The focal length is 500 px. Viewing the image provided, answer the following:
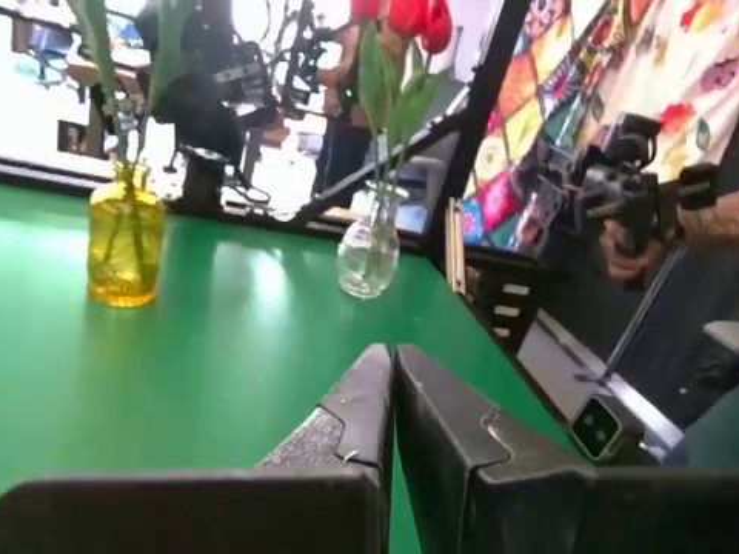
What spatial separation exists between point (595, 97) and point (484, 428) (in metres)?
2.99

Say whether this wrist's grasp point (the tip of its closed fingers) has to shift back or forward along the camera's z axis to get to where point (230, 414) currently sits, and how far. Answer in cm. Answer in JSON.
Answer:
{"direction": "forward", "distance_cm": 25.4}

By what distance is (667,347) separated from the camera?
89.79 inches

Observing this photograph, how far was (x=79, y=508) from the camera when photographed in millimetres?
34

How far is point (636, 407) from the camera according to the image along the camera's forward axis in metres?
2.31

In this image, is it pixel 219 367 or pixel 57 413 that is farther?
pixel 219 367

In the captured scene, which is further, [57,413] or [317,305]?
[317,305]

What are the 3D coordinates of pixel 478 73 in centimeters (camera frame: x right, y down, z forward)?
(14.9, -28.2, 69.8)

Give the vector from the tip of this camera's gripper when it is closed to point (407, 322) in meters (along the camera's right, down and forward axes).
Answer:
(0.038, 0.033, 0.478)

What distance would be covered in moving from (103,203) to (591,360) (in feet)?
8.69

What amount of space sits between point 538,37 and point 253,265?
3101mm

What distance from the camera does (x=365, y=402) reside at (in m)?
0.08

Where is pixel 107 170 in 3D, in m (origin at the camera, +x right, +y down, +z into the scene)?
(-0.397, -0.162, 0.733)

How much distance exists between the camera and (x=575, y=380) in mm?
2438

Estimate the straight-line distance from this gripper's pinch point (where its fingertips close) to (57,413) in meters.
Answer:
0.30

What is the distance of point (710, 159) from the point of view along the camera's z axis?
213.4 centimetres

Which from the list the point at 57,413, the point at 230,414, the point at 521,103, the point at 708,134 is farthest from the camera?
the point at 521,103

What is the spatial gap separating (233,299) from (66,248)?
0.19 meters

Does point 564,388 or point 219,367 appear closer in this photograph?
point 219,367

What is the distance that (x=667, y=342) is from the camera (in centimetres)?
228.3

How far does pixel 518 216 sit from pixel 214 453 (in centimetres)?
302.0

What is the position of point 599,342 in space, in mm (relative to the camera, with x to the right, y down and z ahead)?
(1188, 340, 2633)

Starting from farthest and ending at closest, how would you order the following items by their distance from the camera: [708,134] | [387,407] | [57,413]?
[708,134], [57,413], [387,407]

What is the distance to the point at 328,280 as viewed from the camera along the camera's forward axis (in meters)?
0.63

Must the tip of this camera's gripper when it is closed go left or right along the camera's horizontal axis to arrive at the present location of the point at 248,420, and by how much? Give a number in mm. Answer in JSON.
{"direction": "left", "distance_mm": 95}

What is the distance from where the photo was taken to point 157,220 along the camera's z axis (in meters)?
0.45

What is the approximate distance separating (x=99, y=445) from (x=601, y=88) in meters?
2.90
